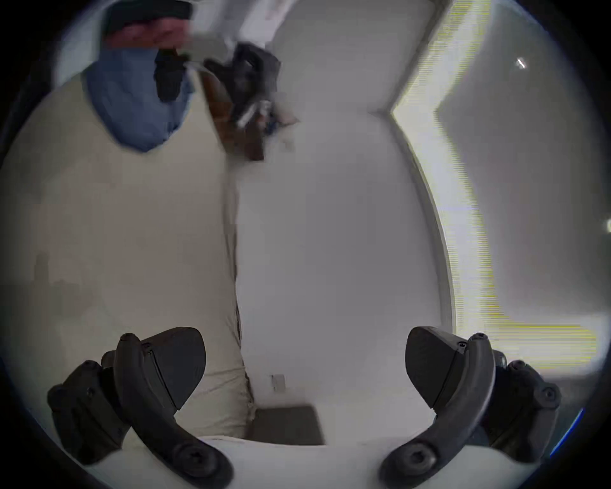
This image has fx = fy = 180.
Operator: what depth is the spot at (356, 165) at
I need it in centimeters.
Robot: about 170.5 cm
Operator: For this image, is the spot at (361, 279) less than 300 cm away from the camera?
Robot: yes
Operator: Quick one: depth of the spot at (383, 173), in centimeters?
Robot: about 171.5 cm
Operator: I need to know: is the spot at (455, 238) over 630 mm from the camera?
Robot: yes
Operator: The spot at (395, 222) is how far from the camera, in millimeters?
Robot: about 1581 mm
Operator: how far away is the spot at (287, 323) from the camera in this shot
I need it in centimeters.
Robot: about 129.0 cm
